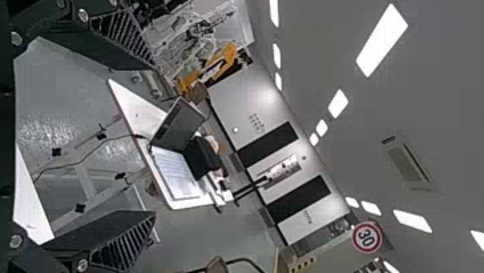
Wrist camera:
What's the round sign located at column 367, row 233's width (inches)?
My estimate is 17.8 in.
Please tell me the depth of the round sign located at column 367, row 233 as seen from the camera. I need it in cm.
It's 450.3 cm away.
